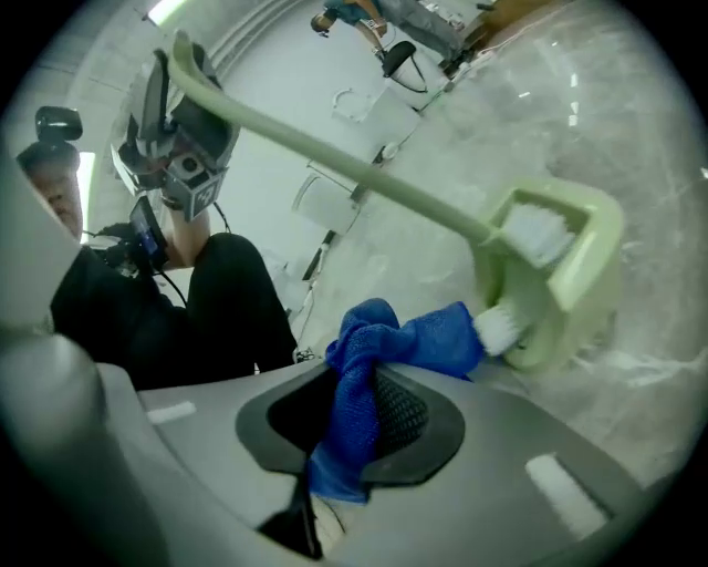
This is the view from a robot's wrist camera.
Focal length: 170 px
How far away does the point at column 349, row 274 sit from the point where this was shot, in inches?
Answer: 28.1
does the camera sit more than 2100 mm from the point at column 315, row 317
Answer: No
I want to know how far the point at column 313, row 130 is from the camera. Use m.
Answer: 1.565
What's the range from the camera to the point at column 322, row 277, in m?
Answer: 1.282
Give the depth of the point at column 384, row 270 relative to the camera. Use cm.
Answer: 43.9
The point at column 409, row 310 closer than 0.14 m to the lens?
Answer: No
